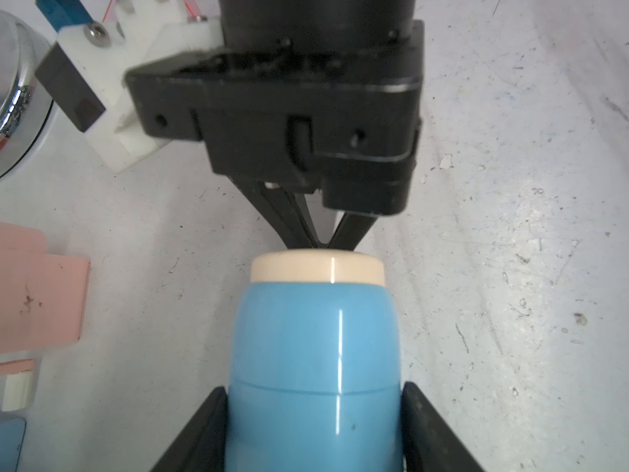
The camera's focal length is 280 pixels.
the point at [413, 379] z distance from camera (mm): 144
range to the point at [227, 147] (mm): 69
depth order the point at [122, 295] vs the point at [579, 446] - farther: point at [122, 295]
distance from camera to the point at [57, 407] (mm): 164
